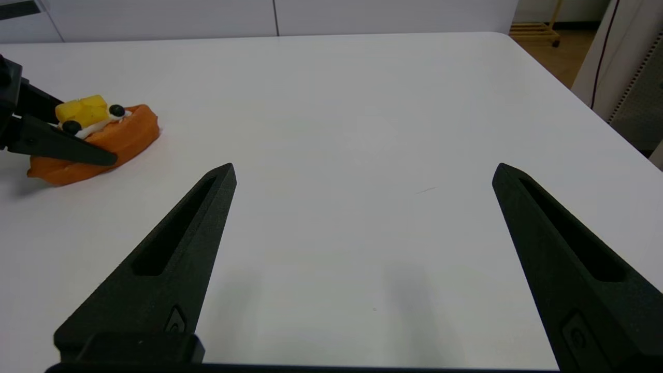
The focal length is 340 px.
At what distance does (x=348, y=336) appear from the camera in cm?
19.9

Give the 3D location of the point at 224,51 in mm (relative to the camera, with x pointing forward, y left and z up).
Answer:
(543, 127, 242)

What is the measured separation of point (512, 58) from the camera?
1.562 ft

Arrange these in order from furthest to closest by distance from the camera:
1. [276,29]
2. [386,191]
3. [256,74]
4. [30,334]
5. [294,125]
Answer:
[276,29] > [256,74] > [294,125] > [386,191] > [30,334]

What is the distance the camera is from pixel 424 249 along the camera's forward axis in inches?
9.47

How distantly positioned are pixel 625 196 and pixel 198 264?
0.350m

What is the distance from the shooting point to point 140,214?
28.2 centimetres

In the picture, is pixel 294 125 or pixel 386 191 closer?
pixel 386 191

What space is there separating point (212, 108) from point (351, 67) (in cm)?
20.5

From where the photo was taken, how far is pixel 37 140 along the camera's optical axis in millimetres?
260

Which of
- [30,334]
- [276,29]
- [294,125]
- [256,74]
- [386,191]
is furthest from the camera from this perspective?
[276,29]

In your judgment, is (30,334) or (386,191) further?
(386,191)

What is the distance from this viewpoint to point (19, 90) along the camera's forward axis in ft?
0.906

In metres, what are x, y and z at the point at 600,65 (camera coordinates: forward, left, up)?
(1.021, -0.970, 0.430)

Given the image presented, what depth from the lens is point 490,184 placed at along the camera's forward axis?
286mm

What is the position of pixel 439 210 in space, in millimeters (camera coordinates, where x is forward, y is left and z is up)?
(267, -112, -10)

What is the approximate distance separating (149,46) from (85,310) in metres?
0.630

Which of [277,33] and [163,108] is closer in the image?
[163,108]

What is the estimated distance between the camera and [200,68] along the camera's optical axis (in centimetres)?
49.6

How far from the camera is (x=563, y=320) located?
0.292 ft

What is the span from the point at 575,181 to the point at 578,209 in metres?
0.039

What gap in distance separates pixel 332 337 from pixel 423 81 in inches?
14.24

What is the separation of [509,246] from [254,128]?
0.874 ft
